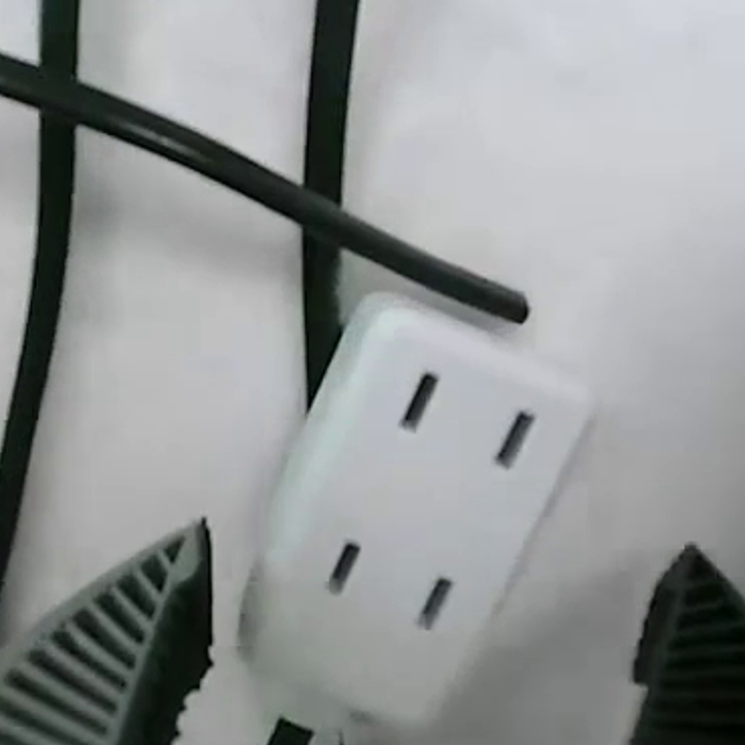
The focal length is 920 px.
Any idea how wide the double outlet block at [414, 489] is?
3.4 cm.
